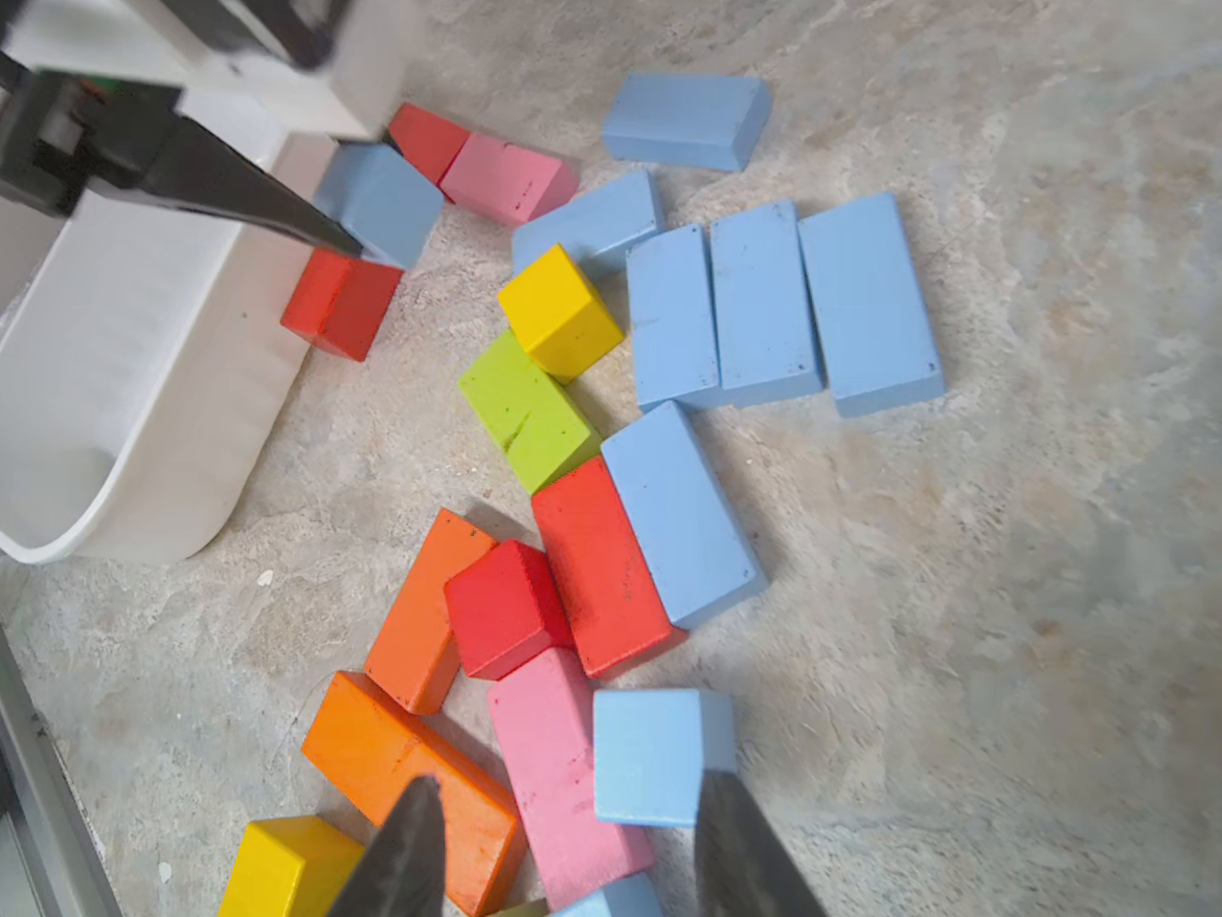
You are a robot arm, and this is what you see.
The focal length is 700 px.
Q: In this image, which is closer: the pink brick at (505, 183) or the blue cube at (665, 737)?
A: The blue cube
Q: Camera-to-yellow cube at (553, 309) range?
A: 24.9 centimetres
Q: Do you know how wide the yellow cube at (553, 309) is?
A: 3.1 centimetres
